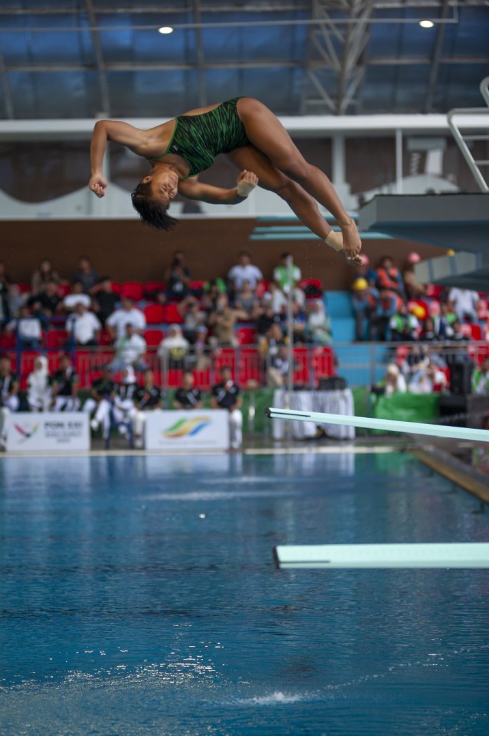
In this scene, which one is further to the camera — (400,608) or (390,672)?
(400,608)

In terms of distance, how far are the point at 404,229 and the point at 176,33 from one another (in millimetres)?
14879

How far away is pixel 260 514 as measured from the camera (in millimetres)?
12012

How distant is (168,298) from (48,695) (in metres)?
14.6

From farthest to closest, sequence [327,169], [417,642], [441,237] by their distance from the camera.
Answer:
[327,169] → [441,237] → [417,642]

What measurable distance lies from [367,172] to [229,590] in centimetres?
1553

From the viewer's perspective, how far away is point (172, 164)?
5.52 metres

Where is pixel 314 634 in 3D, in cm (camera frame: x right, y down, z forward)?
(47, 180, 704)

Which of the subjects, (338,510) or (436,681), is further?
(338,510)

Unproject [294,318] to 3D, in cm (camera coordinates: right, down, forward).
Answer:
(87, -85, 1793)

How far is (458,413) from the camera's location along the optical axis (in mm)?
18410

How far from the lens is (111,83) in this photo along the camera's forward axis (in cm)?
2481

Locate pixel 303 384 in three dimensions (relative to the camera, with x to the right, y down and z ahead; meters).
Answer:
(1.08, 0.31, 19.18)

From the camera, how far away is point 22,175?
22.3m

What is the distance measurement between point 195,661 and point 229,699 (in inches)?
29.3

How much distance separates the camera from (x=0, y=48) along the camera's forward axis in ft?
78.8

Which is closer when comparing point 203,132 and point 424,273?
point 203,132

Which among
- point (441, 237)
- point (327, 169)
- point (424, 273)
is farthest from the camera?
point (327, 169)

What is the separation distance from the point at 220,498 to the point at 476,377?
791cm

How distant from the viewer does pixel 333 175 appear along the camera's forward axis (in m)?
22.5

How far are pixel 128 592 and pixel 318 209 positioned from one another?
3859mm

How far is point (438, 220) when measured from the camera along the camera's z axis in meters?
10.6

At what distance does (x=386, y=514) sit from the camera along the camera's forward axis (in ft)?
38.8
